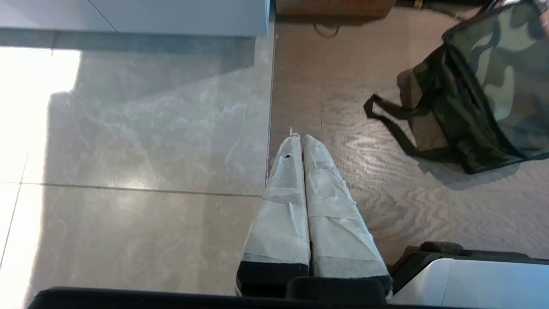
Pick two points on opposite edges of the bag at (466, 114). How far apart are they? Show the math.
Actual size ≈ 30.5 cm
Endpoints: (449, 30), (478, 171)
Size in the image = √((478 − 449)² + (171 − 30)²) = 144 px
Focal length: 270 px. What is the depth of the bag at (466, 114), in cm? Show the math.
Distance from the camera = focal length × actual size ÷ size in the image = 270 × 30.5 ÷ 144 = 57.2 cm
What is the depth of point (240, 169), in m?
0.645
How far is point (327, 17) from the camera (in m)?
0.715
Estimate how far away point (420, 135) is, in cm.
66.1
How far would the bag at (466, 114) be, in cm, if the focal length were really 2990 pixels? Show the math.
Distance from the camera = focal length × actual size ÷ size in the image = 2990 × 30.5 ÷ 144 = 633.3 cm
